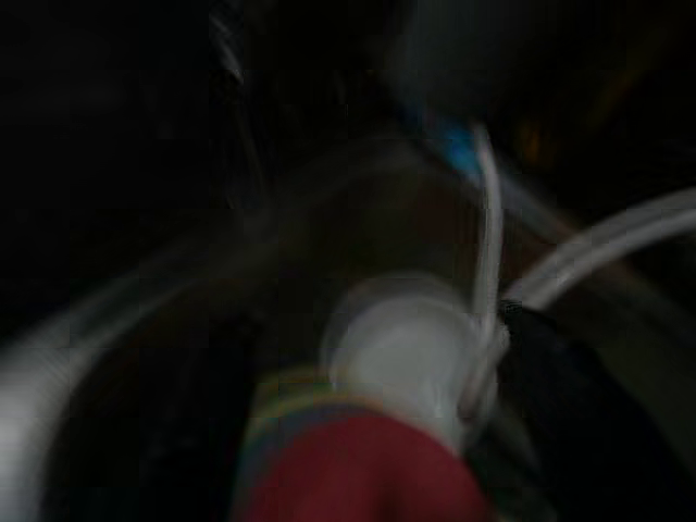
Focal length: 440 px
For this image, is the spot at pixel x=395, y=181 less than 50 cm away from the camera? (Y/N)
Y
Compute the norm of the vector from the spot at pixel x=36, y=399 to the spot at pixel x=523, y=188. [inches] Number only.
13.3
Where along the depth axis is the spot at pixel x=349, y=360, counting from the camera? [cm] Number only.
40.8
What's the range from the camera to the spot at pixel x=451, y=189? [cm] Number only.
36.3
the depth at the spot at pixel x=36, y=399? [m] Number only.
0.189
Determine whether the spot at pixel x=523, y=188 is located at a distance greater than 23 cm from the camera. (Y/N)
Y
